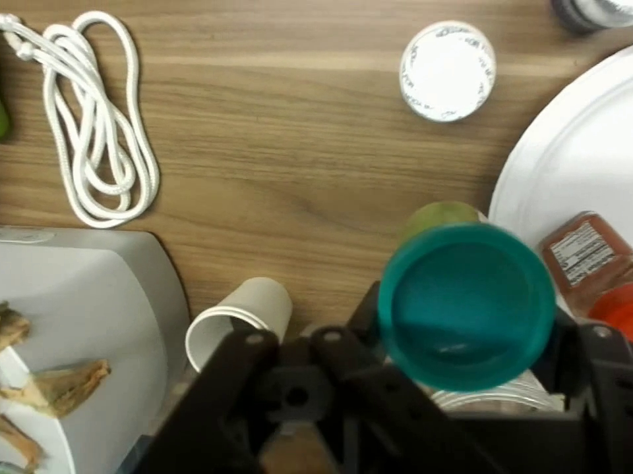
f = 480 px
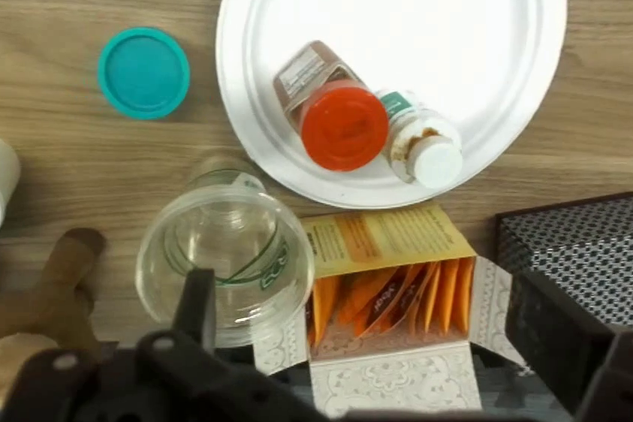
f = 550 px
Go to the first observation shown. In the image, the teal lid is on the right.
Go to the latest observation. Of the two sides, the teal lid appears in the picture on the left.
